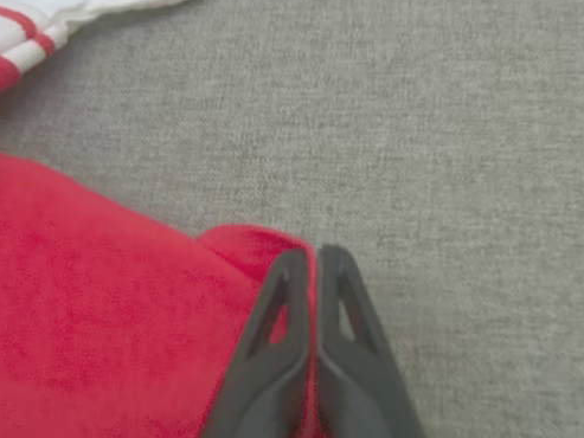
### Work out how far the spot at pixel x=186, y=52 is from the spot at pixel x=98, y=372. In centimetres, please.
8.7 cm

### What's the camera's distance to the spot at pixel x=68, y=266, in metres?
0.123 m

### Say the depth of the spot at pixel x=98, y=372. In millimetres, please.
113 mm

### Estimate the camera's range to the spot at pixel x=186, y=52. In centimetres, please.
15.7 cm

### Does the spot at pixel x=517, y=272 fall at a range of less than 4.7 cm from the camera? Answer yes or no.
No

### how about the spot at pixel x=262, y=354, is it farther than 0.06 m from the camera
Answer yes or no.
Yes

